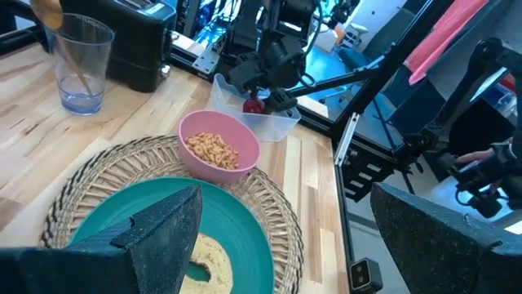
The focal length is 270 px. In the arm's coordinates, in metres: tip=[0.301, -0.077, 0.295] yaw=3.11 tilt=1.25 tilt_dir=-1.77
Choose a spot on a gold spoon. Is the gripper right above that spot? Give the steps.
Gold spoon: at (49, 13)
Going straight down, the gripper lands: below the picture
Error right in the picture ≈ -0.254 m
Error up in the picture ≈ 0.295 m
Picture right, in the arm's axes = (cos(yaw), sin(yaw)) = (cos(3.11), sin(3.11)) = (-1.000, 0.032)
Picture up, in the arm's axes = (-sin(yaw), cos(yaw)) = (-0.032, -1.000)
Move = error right × picture right + error up × picture up = -0.254 × (-1.000, 0.032) + 0.295 × (-0.032, -1.000) = (0.245, -0.303) m
Target = tip + move = (0.301, -0.077) + (0.245, -0.303) = (0.546, -0.380) m
Distance to move = √(0.245² + (-0.303)²) = 0.390 m
Lined up (within 0.02 m)? 0.390 ≥ 0.02, so no
